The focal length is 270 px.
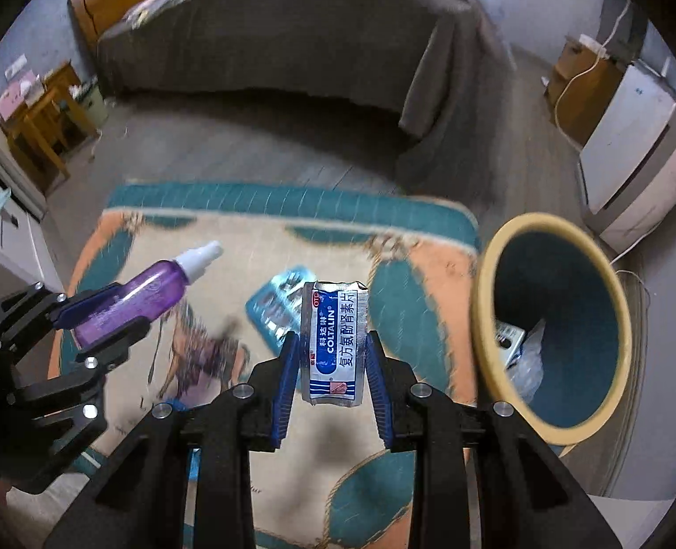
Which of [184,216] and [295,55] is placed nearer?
[184,216]

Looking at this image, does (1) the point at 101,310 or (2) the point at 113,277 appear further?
(2) the point at 113,277

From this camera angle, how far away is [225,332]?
234 mm

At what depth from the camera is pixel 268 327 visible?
0.23m

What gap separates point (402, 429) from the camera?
6.6cm

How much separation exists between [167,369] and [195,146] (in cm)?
72.9

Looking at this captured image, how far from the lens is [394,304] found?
237 millimetres

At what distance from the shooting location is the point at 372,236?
0.26m

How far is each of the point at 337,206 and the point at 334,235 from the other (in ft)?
0.11

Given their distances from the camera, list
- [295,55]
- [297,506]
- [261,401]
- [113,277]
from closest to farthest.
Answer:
[261,401] → [297,506] → [113,277] → [295,55]

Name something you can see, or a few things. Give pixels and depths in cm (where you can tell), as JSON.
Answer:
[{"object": "wooden table", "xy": [43, 118]}, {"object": "white appliance", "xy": [636, 162]}, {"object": "yellow-rimmed teal bin", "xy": [556, 233], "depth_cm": 25.3}, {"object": "silver-and-blue pill sachet", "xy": [334, 339], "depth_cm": 11.4}]

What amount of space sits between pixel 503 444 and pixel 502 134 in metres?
1.03

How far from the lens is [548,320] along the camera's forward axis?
34.3 cm

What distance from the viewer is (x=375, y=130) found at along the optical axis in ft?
2.28

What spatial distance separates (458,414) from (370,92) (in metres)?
0.60

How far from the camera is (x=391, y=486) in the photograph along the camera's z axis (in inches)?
6.61

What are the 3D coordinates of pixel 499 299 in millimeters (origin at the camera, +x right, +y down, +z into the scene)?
(262, 39, 384)

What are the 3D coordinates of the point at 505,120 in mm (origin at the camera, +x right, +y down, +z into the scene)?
(660, -604, 790)
